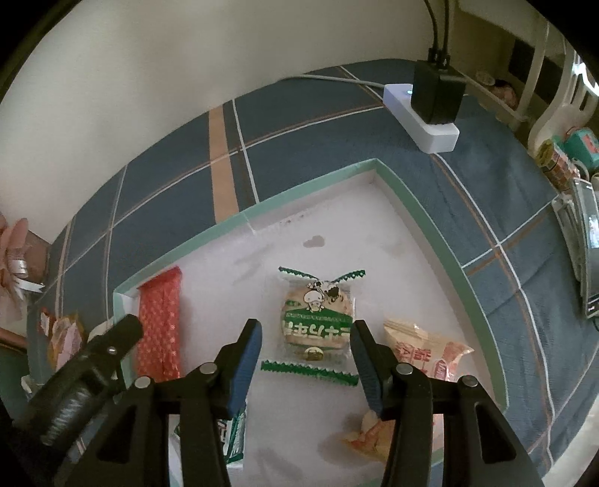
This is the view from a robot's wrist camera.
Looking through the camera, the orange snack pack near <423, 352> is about 12 cm away.
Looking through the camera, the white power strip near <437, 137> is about 18 cm away.
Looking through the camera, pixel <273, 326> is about 17 cm away.
